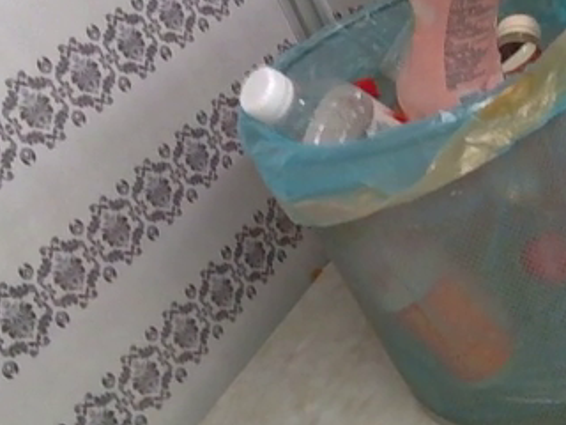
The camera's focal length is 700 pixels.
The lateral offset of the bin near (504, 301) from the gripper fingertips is 15.1 centimeters to the right.
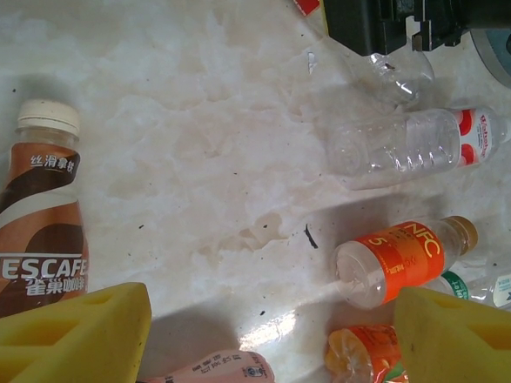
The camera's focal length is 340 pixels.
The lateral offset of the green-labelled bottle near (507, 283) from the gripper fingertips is 23.8 centimeters to the right.
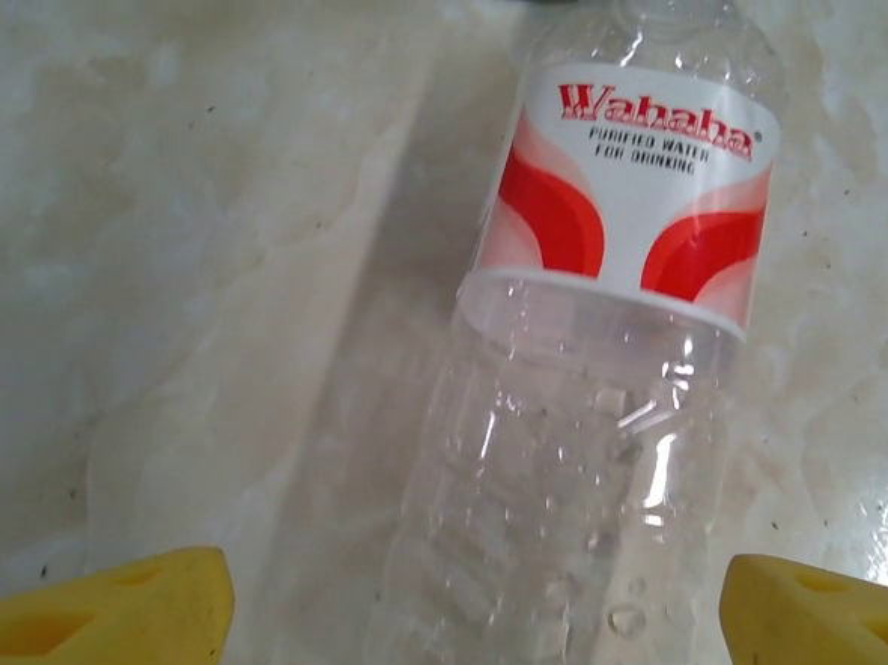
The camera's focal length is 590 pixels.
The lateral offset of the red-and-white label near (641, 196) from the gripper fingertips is 3.1 centimeters to the right.
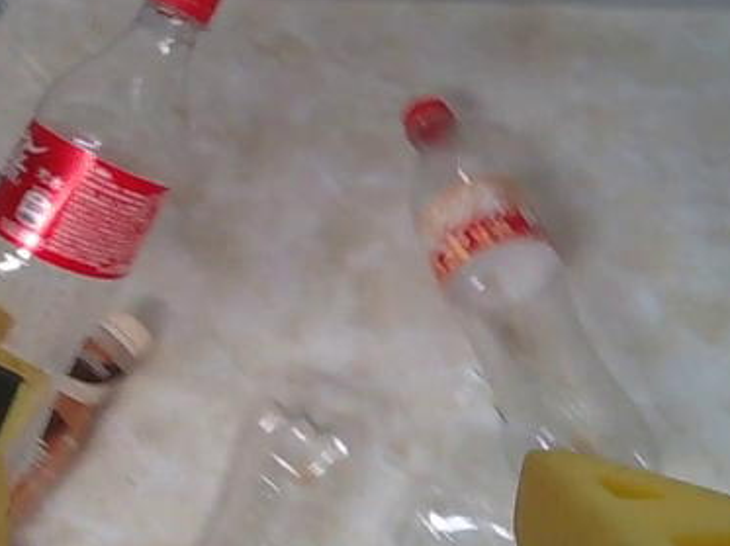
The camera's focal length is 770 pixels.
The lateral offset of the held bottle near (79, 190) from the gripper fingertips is 6.7 centimeters to the left.
